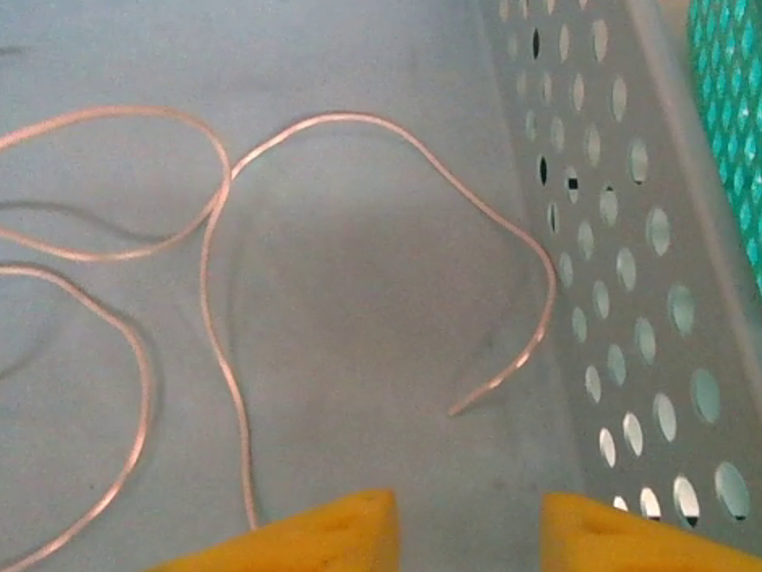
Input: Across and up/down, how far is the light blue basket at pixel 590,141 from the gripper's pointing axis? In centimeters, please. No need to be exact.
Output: 3 cm to the right / 4 cm up
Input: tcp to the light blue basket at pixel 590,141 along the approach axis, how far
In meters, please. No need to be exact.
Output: 0.07 m
